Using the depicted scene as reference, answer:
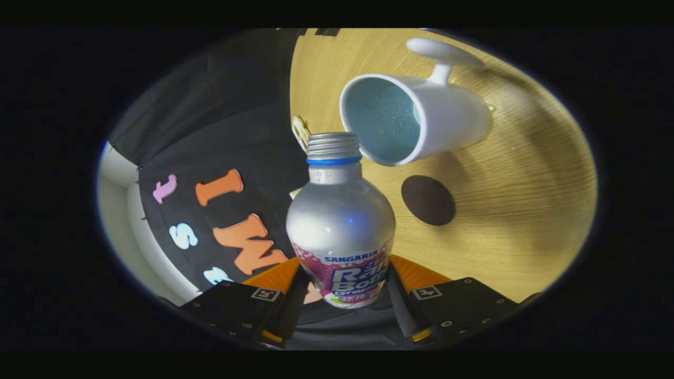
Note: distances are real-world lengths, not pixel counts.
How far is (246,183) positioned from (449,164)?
25.90 inches

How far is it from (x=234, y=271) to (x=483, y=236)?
0.84 m

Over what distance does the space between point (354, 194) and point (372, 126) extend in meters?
0.07

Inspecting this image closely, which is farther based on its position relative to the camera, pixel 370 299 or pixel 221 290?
pixel 370 299

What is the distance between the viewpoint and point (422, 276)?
9.2 cm

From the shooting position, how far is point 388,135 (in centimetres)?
11.4

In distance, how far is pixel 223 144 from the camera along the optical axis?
551mm

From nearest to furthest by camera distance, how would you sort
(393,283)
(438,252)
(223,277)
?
(393,283), (438,252), (223,277)

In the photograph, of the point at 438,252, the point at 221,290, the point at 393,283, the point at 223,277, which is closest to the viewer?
the point at 221,290

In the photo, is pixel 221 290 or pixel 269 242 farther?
pixel 269 242

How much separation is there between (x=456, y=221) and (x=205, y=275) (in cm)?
95.7

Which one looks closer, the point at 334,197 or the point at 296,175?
the point at 334,197

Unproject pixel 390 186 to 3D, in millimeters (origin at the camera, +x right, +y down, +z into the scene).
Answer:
(67, -15, 225)

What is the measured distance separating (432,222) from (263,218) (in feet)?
2.00

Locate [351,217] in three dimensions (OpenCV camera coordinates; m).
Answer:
(0.005, 0.011, 0.081)

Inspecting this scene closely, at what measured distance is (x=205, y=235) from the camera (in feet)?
1.82

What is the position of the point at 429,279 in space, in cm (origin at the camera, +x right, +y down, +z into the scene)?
(5.6, 6.0, 8.6)

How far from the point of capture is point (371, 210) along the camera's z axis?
0.280 feet

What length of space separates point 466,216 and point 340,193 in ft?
0.43

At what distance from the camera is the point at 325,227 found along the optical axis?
8.0cm

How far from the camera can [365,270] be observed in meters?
0.09

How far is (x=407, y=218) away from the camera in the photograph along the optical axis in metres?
0.23

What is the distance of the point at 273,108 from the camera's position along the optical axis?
0.58 meters
